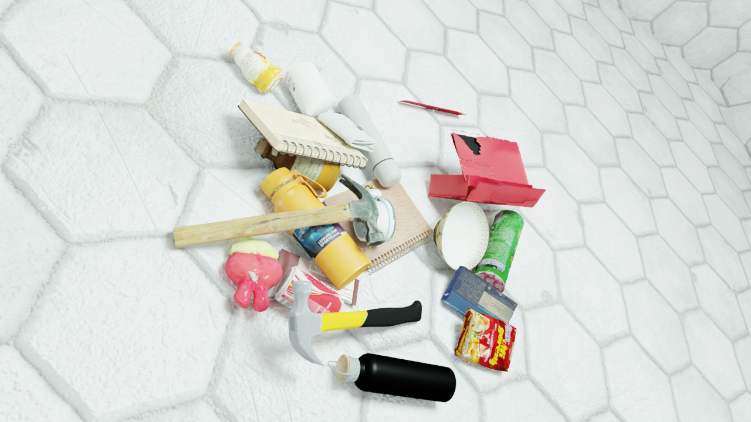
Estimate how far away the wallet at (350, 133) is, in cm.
109.5
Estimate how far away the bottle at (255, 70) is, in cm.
108.3
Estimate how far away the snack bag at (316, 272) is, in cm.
94.7
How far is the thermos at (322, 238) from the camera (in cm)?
95.1
